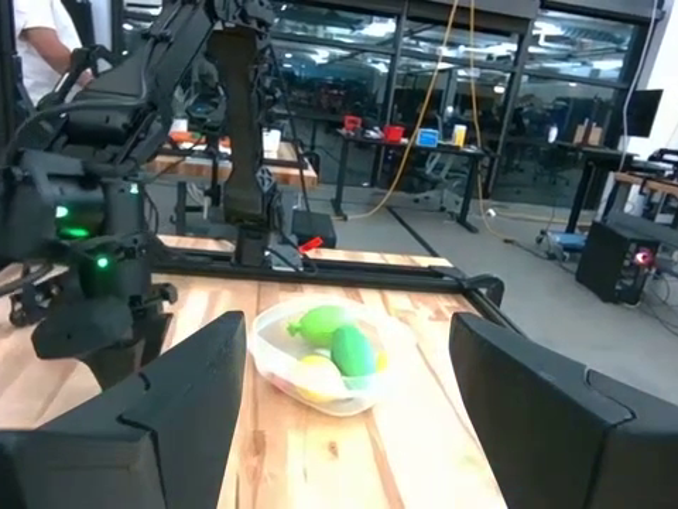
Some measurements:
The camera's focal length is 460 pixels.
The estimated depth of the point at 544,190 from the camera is 4.917 m.
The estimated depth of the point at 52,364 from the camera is 0.458 m.
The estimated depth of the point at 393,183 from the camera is 4.655 m.
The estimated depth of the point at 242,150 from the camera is 0.641 m.
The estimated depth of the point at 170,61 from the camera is 0.408 m.
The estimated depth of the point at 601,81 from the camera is 4.588 m.
